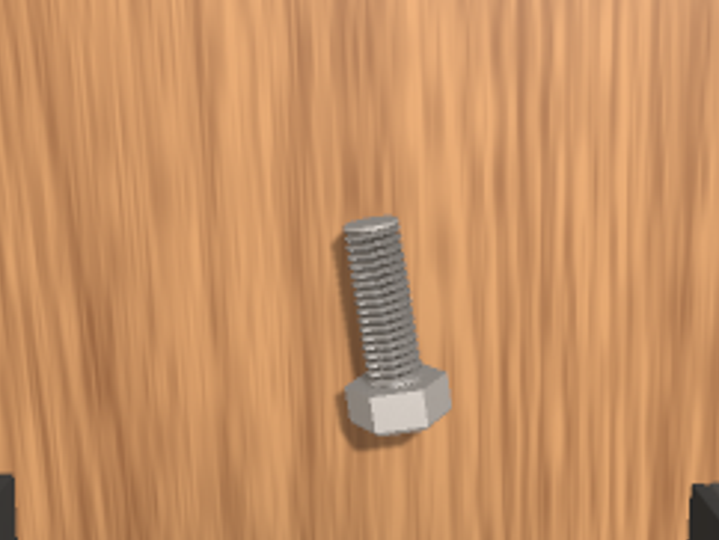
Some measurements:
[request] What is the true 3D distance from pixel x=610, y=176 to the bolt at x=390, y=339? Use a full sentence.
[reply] The vector from pixel x=610, y=176 to the bolt at x=390, y=339 has a length of 5.7 centimeters.
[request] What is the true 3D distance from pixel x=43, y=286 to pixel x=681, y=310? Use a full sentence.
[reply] The vector from pixel x=43, y=286 to pixel x=681, y=310 has a length of 13.7 centimeters.
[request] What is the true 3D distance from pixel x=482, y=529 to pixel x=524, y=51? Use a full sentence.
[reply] The vector from pixel x=482, y=529 to pixel x=524, y=51 has a length of 10.5 centimeters.
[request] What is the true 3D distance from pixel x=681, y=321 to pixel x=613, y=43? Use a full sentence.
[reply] The vector from pixel x=681, y=321 to pixel x=613, y=43 has a length of 6.1 centimeters.
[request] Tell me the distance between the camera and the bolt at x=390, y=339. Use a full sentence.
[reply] The camera is separated from the bolt at x=390, y=339 by 23.7 centimeters.
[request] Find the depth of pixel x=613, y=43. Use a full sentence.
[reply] Pixel x=613, y=43 lies at roughly 23.8 centimeters from the camera.
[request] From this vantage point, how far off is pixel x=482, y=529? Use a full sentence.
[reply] The camera sees pixel x=482, y=529 at a depth of 26.2 centimeters.
